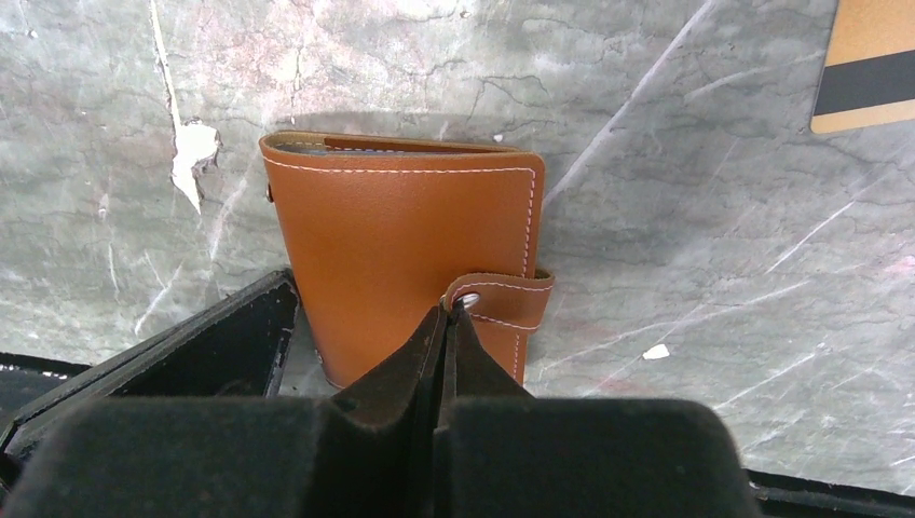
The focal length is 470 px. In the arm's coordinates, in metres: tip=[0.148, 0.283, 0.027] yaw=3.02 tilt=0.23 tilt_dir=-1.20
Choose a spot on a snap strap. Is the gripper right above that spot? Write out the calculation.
Snap strap: pixel (507, 297)
Going straight down, the gripper lands at: (456, 275)
Gap right in the picture ≈ 0.018 m
Gap up in the picture ≈ 0.005 m, ignoring height (the point only appears below the landing spot because of the viewpoint)
Picture right, in the arm's axes = (cos(yaw), sin(yaw)) = (cos(3.02), sin(3.02)) = (-0.993, 0.121)
Picture up, in the arm's axes = (-sin(yaw), cos(yaw)) = (-0.121, -0.993)
Move = gap right × picture right + gap up × picture up = 0.018 × (-0.993, 0.121) + 0.005 × (-0.121, -0.993) = (-0.018, -0.003) m
Target = tip + move = (0.148, 0.283) + (-0.018, -0.003) = (0.130, 0.280) m
Distance to move = √((-0.018)² + (-0.003)²) = 0.018 m
Lined up (within 0.02 m)? 0.018 < 0.02, so yes
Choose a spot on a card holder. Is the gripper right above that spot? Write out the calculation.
Card holder: pixel (405, 237)
Going straight down, the gripper lands at: (456, 275)
Gap right in the picture ≈ -0.011 m
Gap up in the picture ≈ 0.028 m
Picture right, in the arm's axes = (cos(yaw), sin(yaw)) = (cos(3.02), sin(3.02)) = (-0.993, 0.121)
Picture up, in the arm's axes = (-sin(yaw), cos(yaw)) = (-0.121, -0.993)
Move = gap right × picture right + gap up × picture up = -0.011 × (-0.993, 0.121) + 0.028 × (-0.121, -0.993) = (0.008, -0.029) m
Target = tip + move = (0.148, 0.283) + (0.008, -0.029) = (0.156, 0.254) m
Distance to move = √(0.008² + (-0.029)²) = 0.030 m
Lined up (within 0.02 m)? 0.030 ≥ 0.02, so no
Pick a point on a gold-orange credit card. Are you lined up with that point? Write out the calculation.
Gold-orange credit card: pixel (869, 65)
Going straight down, the gripper lands at: (456, 275)
Gap right in the picture ≈ 0.103 m
Gap up in the picture ≈ 0.073 m
Picture right, in the arm's axes = (cos(yaw), sin(yaw)) = (cos(3.02), sin(3.02)) = (-0.993, 0.121)
Picture up, in the arm's axes = (-sin(yaw), cos(yaw)) = (-0.121, -0.993)
Move = gap right × picture right + gap up × picture up = 0.103 × (-0.993, 0.121) + 0.073 × (-0.121, -0.993) = (-0.111, -0.060) m
Target = tip + move = (0.148, 0.283) + (-0.111, -0.060) = (0.037, 0.223) m
Distance to move = √((-0.111)² + (-0.060)²) = 0.126 m
Lined up (within 0.02 m)? 0.126 ≥ 0.02, so no
